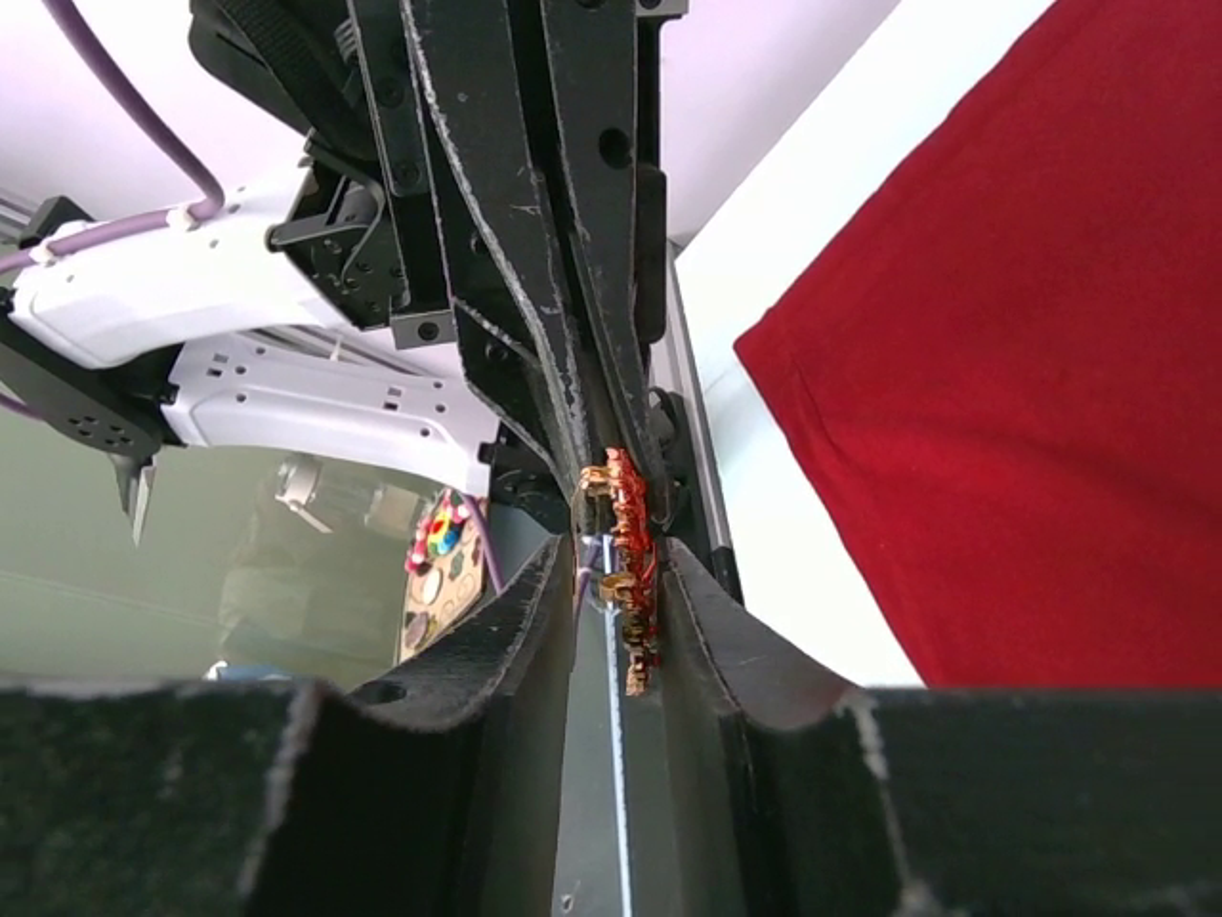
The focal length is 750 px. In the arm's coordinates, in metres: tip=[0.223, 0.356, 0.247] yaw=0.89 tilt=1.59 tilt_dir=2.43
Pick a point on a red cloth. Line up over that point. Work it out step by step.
Red cloth: at (986, 373)
Going straight down, the gripper lands at: (1142, 776)
Offset right in the picture ≈ 0.013 m (measured parallel to the ground, though from here the point appears left of the landing spot)
Offset up in the picture ≈ 0.188 m
Picture right, in the arm's axes = (cos(yaw), sin(yaw)) = (cos(0.89), sin(0.89)) = (0.629, 0.777)
Picture up, in the arm's axes = (-sin(yaw), cos(yaw)) = (-0.777, 0.629)
Move = offset right × picture right + offset up × picture up = 0.013 × (0.629, 0.777) + 0.188 × (-0.777, 0.629) = (-0.138, 0.128) m
Goal = tip + move = (0.223, 0.356) + (-0.138, 0.128) = (0.085, 0.484) m
Distance to move = √((-0.138)² + 0.128²) = 0.188 m
Already lined up (within 0.02 m)? 0.188 ≥ 0.02, so no
